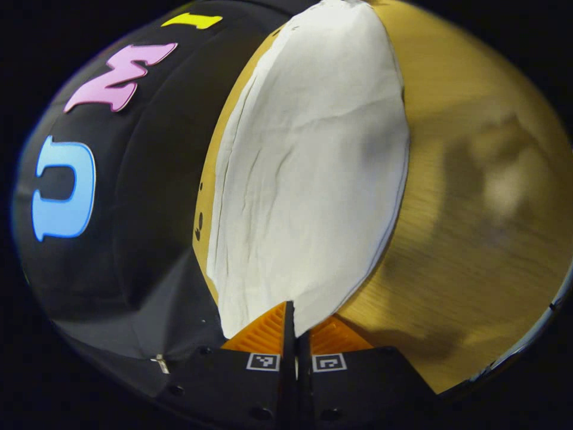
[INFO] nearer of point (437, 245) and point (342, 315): point (437, 245)
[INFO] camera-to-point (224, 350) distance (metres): 0.063
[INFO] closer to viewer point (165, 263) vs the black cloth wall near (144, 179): black cloth wall near (144, 179)
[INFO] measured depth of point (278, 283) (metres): 0.150
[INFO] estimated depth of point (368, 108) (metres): 0.090
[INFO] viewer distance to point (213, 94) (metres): 0.457
